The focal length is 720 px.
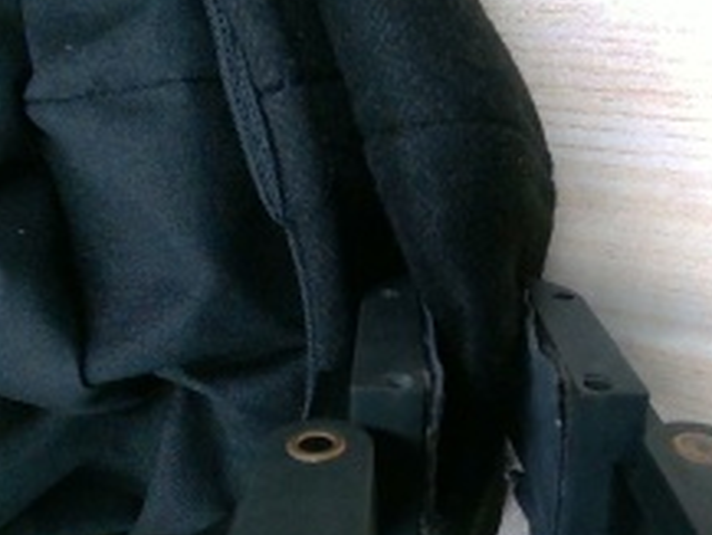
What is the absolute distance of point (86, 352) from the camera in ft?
0.37

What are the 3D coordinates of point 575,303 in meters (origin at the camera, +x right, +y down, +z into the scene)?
(0.029, 0.005, 0.091)

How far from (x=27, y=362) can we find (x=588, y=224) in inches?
3.78

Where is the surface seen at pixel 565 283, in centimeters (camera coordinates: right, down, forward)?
(4.0, 0.3, 13.2)

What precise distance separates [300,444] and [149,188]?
0.149 feet

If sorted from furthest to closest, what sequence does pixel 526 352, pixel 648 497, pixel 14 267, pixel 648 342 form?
pixel 648 342 → pixel 14 267 → pixel 526 352 → pixel 648 497

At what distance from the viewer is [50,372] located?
0.11 meters

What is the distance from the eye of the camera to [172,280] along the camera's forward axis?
104 mm

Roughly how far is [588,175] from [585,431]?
0.217 ft

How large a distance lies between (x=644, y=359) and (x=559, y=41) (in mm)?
60

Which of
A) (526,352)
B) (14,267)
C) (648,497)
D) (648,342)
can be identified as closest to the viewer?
(648,497)

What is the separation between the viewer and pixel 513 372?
9.1cm

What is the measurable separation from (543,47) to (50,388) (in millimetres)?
99

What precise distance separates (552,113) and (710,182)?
0.097 feet

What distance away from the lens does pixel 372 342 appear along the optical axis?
0.09 m

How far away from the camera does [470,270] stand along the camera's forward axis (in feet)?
0.29

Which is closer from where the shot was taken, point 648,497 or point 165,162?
point 648,497

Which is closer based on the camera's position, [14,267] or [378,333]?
[378,333]

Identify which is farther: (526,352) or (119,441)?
(119,441)

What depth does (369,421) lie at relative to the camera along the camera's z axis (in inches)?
2.99

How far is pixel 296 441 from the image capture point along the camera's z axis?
73mm

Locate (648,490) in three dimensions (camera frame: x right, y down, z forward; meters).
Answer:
(0.029, 0.022, 0.067)

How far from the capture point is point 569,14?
0.12 metres
